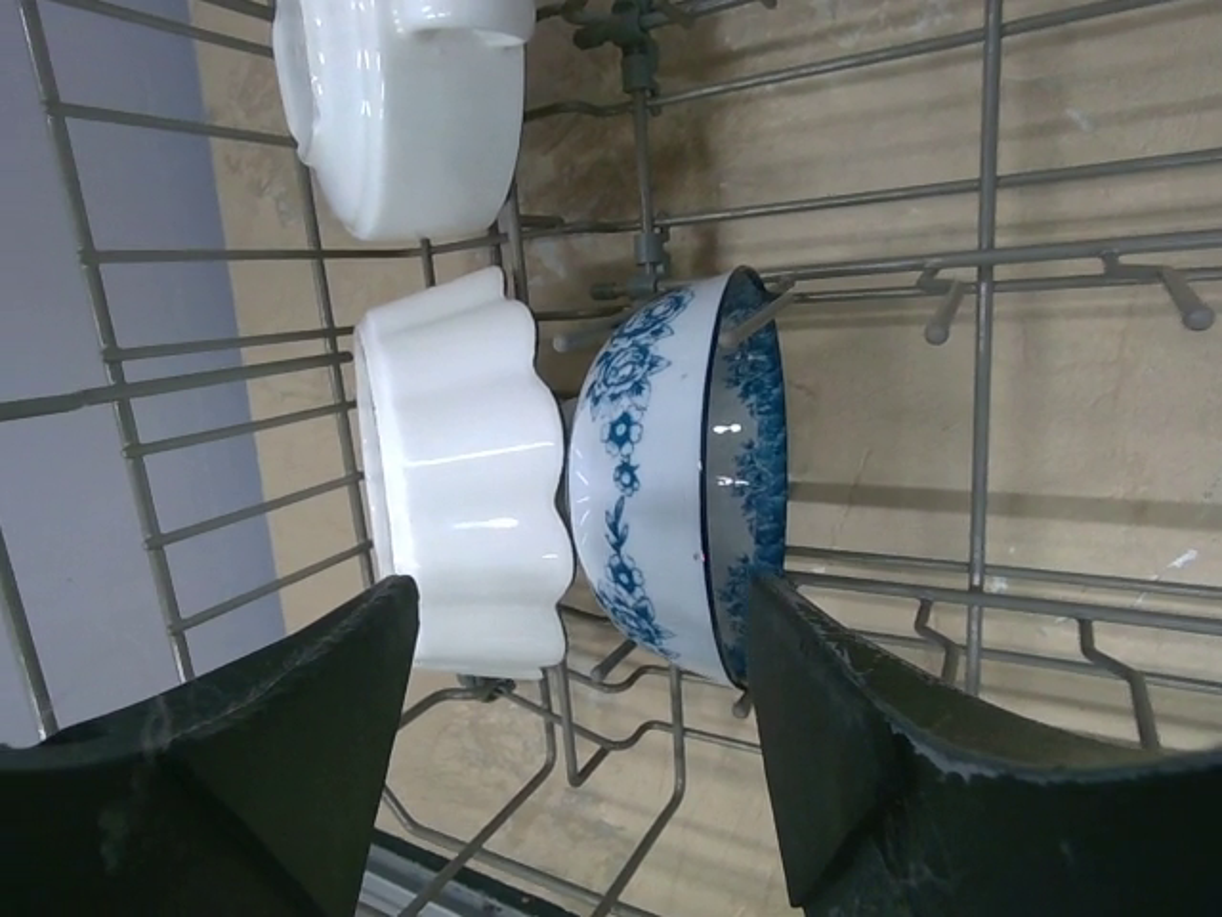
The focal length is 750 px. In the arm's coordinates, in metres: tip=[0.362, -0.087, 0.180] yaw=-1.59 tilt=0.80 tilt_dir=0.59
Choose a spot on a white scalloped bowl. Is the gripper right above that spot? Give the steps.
White scalloped bowl: pixel (468, 480)
Going straight down, the gripper lands at: (641, 554)
Error right in the picture: about -0.053 m
Error up in the picture: about 0.010 m
Picture right, in the arm's axes = (cos(yaw), sin(yaw)) = (cos(-1.59), sin(-1.59)) = (-0.019, -1.000)
Picture up, in the arm's axes = (-sin(yaw), cos(yaw)) = (1.000, -0.019)
Move = error right * picture right + error up * picture up = -0.053 * (-0.019, -1.000) + 0.010 * (1.000, -0.019) = (0.011, 0.053) m
Goal = tip + move = (0.362, -0.087) + (0.011, 0.053) = (0.373, -0.034) m
Length of the move = sqrt(0.011^2 + 0.053^2) = 0.054 m
Lined up (within 0.02 m)? 0.054 >= 0.02, so no
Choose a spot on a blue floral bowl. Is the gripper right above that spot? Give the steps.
Blue floral bowl: pixel (669, 480)
Going straight down, the gripper lands at: (641, 554)
Error right in the picture: about 0.008 m
Error up in the picture: about 0.018 m
Picture right, in the arm's axes = (cos(yaw), sin(yaw)) = (cos(-1.59), sin(-1.59)) = (-0.019, -1.000)
Picture up, in the arm's axes = (-sin(yaw), cos(yaw)) = (1.000, -0.019)
Move = error right * picture right + error up * picture up = 0.008 * (-0.019, -1.000) + 0.018 * (1.000, -0.019) = (0.018, -0.008) m
Goal = tip + move = (0.362, -0.087) + (0.018, -0.008) = (0.380, -0.095) m
Length of the move = sqrt(0.018^2 + (-0.008)^2) = 0.01970 m
Lined up (within 0.02 m)? 0.01970 < 0.02, so yes
